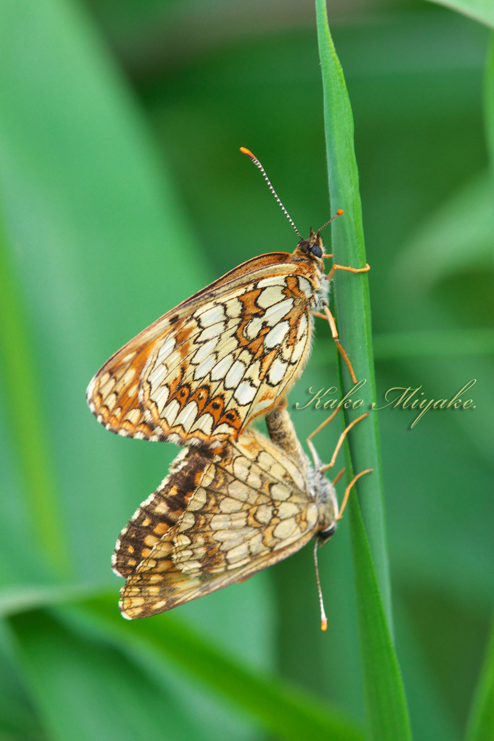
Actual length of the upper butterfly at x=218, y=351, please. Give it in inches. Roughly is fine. 1 inch
